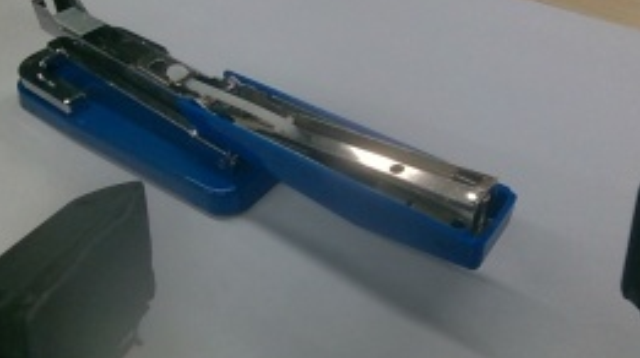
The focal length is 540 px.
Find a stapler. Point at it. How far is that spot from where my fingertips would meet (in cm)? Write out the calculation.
Where the fingertips would meet: at (382, 199), depth ~ 11.2 cm
Stapler: at (248, 133), depth ~ 17.0 cm
Ahead = object depth - fingertip depth = 17.0 - 11.2 = 5.8 cm
Right of the fingertips ~ -3.8 cm
Down from the fingertips ~ -1.8 cm
Distance = sqrt(ahead**2 + right**2 + down**2) = sqrt(5.8**2 + (-3.8)**2 + (-1.8)**2) = 7.2 cm
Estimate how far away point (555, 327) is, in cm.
15.3
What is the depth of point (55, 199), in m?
0.192
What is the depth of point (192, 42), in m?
0.274
